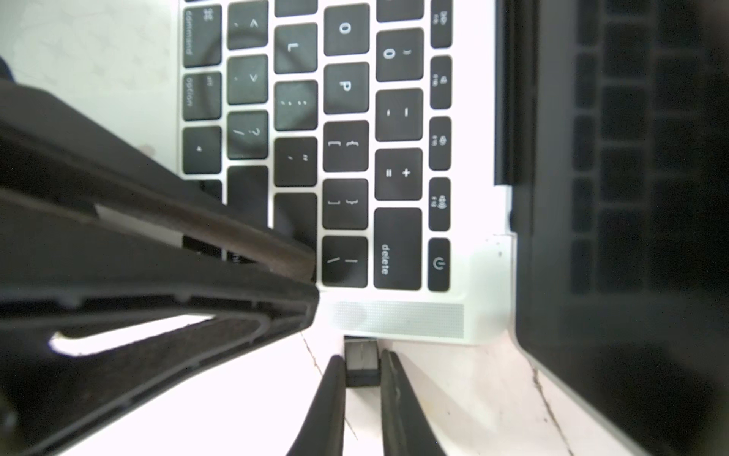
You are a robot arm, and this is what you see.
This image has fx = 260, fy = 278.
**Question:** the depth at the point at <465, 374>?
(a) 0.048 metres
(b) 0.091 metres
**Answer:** (b)

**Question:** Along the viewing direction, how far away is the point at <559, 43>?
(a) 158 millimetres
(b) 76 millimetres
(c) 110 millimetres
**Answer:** (b)

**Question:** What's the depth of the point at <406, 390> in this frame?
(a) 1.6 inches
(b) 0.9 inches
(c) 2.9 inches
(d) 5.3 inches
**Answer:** (c)

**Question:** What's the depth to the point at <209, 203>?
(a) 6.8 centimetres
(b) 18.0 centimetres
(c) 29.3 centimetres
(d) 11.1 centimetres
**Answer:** (a)

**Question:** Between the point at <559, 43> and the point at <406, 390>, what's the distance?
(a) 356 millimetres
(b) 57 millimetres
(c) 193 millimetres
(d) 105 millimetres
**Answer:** (d)

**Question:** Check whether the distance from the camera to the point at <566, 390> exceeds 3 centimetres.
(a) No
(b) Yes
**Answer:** (b)

